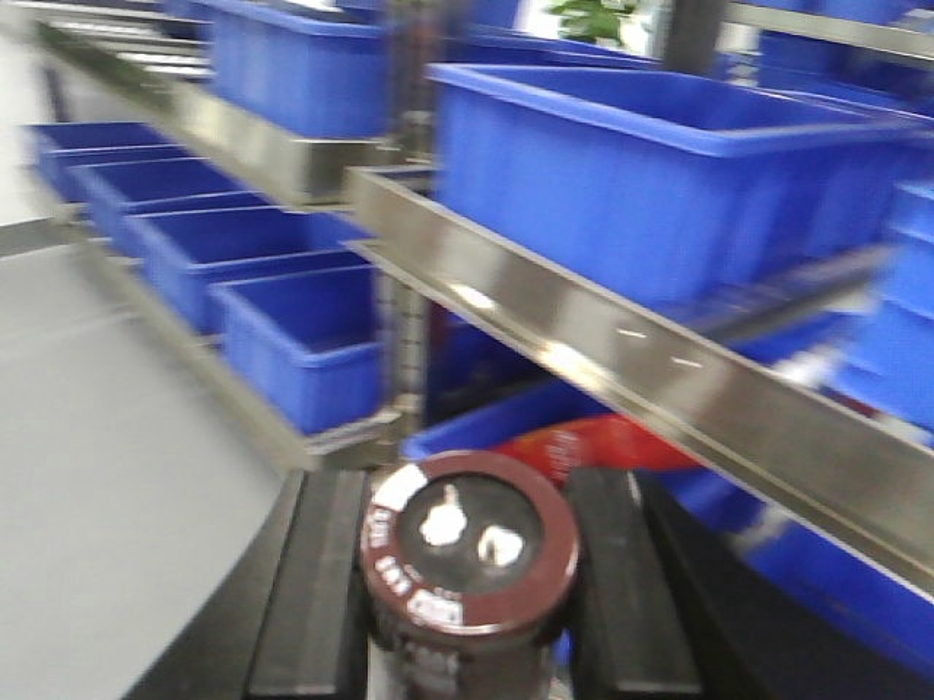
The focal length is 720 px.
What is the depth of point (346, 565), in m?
0.095
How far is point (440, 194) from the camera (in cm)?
87.3
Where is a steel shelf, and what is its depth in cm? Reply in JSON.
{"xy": [657, 366], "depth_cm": 62.7}
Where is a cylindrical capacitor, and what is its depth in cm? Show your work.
Pixel: (470, 562)
Edge pixels: (362, 575), (577, 575)
Size in pixels = 577 - 362 = 215 px
Physical size ~ 2.8 cm
Depth = focal length * physical size / size in pixels = 720 * 2.8 / 215 = 9.4 cm
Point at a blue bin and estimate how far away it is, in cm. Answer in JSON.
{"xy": [657, 159], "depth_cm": 63.4}
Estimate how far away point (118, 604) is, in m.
1.314
